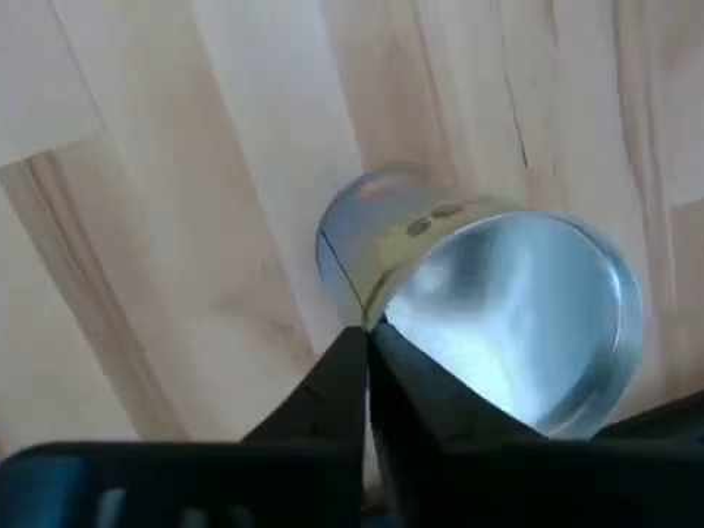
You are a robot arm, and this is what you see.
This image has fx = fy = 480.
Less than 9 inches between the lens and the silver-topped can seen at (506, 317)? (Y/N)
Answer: Y
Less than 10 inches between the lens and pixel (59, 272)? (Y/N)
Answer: Y
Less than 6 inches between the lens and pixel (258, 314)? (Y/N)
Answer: N
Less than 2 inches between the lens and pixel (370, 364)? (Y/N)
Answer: N
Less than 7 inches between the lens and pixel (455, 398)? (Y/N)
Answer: Y
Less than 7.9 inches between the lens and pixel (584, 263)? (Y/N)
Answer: Y
